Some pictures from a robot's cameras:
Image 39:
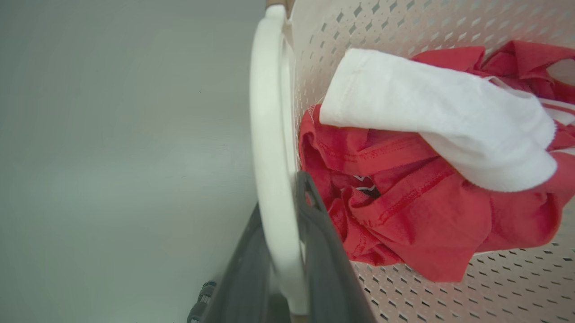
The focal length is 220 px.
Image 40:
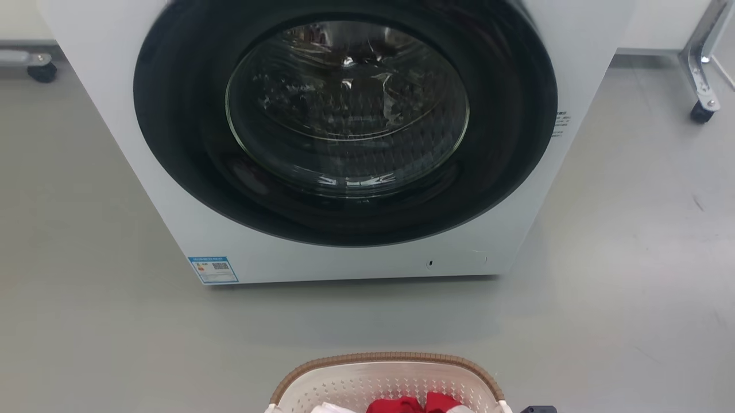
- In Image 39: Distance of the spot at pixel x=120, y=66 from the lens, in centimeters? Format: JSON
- {"answer_cm": 33.1}
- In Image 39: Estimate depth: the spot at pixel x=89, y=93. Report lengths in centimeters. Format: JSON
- {"answer_cm": 32.6}
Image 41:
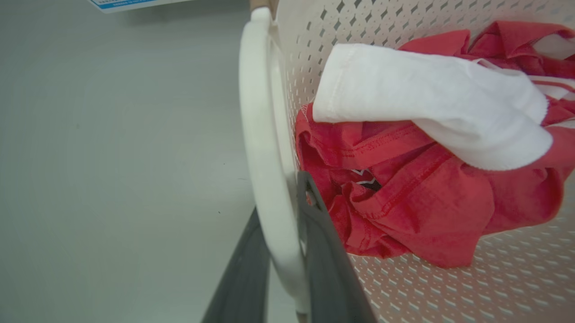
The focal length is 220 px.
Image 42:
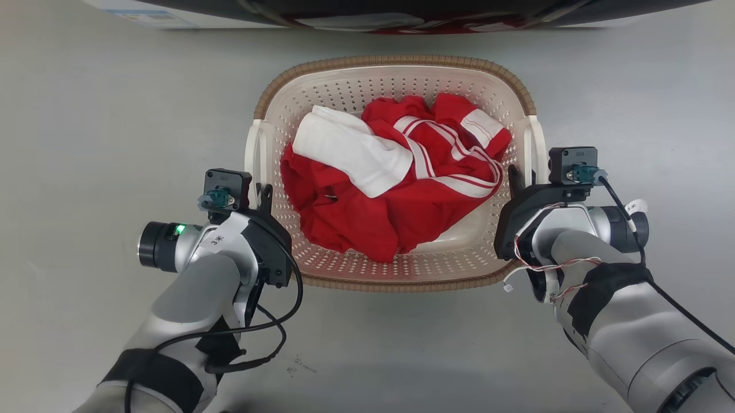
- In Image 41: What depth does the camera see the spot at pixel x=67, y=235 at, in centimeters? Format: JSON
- {"answer_cm": 25.2}
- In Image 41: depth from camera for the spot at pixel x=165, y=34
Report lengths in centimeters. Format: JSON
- {"answer_cm": 25.6}
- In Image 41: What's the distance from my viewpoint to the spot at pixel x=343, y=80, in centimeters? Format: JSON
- {"answer_cm": 13.2}
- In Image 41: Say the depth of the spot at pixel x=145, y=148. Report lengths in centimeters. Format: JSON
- {"answer_cm": 26.2}
